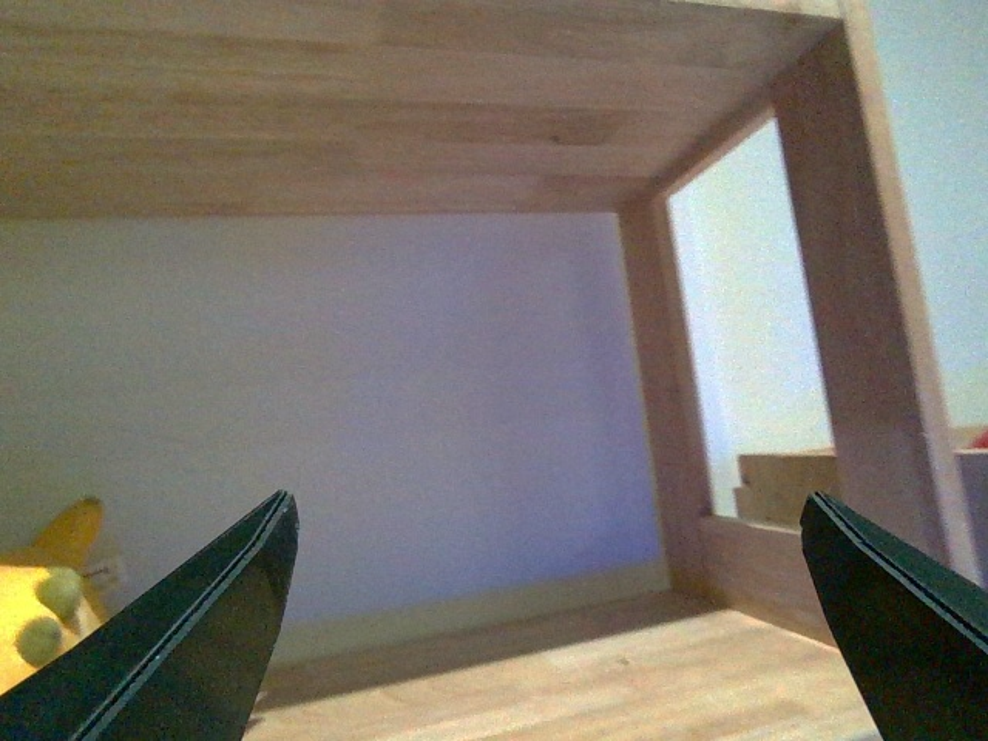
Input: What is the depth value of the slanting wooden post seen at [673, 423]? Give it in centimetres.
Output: About 60.5 cm
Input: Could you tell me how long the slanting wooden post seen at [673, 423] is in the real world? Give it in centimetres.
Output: About 38.8 cm
